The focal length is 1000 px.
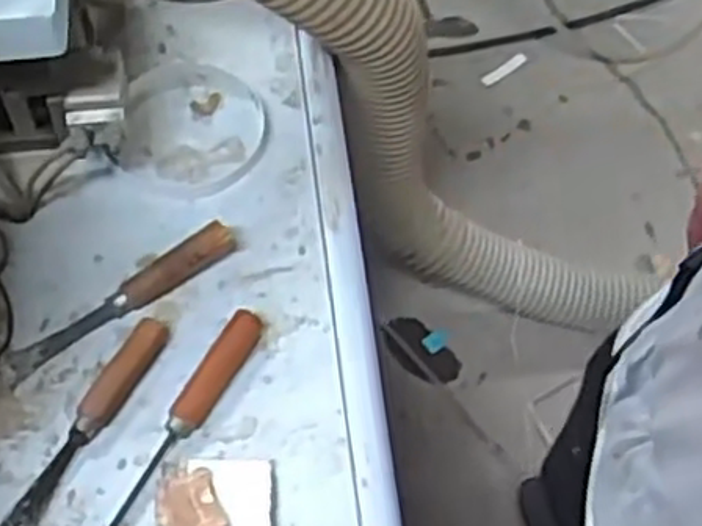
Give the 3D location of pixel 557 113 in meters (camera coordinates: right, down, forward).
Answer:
(0.373, -0.271, 1.817)

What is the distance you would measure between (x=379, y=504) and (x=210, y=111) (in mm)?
469

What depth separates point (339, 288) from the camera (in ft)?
3.236

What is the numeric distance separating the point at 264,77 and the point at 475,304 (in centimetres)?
65.4

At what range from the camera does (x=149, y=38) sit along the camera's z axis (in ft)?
3.706

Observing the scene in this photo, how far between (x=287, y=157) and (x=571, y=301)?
0.681 meters

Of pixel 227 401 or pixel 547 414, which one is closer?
pixel 227 401

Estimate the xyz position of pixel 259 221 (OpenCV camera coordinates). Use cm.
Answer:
(-9.3, -4.2, 101.0)

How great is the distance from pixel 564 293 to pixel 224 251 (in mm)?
750

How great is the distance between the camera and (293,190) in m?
1.027

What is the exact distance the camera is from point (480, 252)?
1.494 metres

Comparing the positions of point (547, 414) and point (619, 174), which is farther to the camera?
point (619, 174)

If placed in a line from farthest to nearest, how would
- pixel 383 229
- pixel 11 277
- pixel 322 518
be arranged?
pixel 383 229, pixel 11 277, pixel 322 518

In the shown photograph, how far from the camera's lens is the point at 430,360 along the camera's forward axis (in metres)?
1.548

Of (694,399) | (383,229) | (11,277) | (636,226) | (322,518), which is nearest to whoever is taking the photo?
(694,399)

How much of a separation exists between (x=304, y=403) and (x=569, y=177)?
980 millimetres

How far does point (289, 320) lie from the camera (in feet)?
3.122

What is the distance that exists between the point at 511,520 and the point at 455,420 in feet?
0.551

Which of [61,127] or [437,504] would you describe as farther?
[437,504]

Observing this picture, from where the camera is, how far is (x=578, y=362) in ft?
5.081

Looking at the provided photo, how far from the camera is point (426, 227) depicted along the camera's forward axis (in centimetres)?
144.5

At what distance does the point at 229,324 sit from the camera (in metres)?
0.922

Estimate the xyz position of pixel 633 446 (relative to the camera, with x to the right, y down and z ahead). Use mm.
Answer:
(155, 101, 552)
